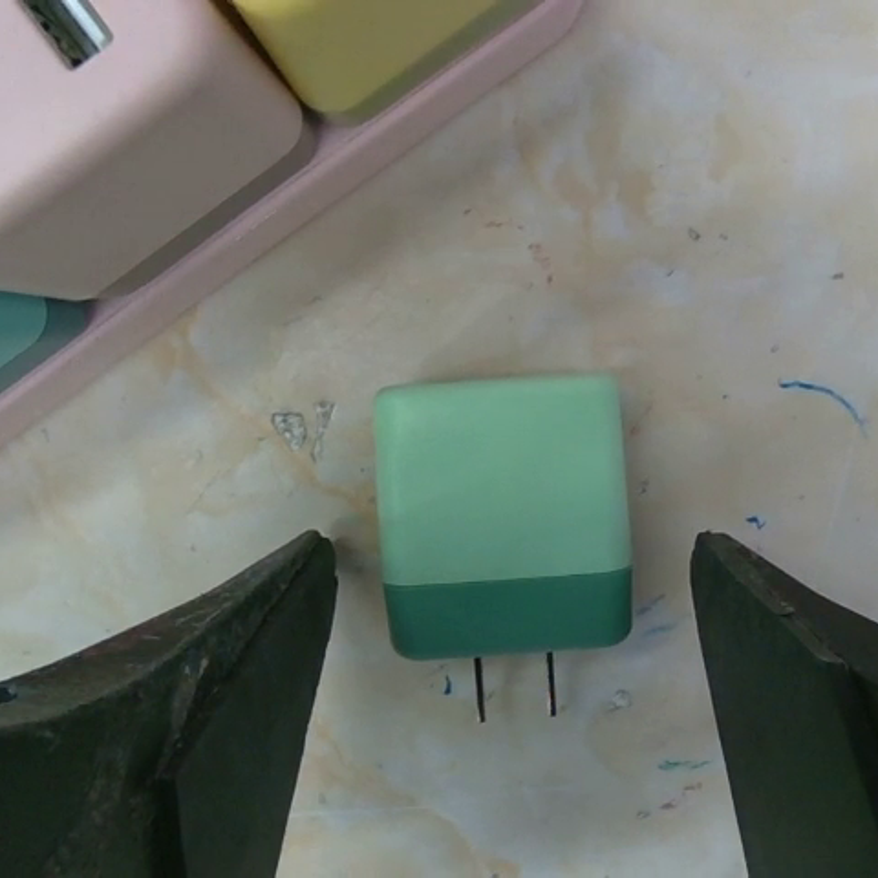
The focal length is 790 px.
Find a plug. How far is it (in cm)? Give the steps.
Location: (502, 494)
Edges: (493, 381), (512, 652)
Span in the image = sqrt((512 - 493)^2 + (652 - 381)^2) = 272 px
Actual span ≈ 4.5 cm
Depth = focal length * actual span / span in the image = 790 * 4.5 / 272 = 13.1 cm
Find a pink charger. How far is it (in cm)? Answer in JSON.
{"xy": [28, 141], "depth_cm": 7.2}
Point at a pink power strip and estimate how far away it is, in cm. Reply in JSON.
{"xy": [357, 150], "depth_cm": 13.8}
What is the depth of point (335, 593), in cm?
15.3
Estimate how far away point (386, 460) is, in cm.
12.5
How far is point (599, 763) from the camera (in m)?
0.161
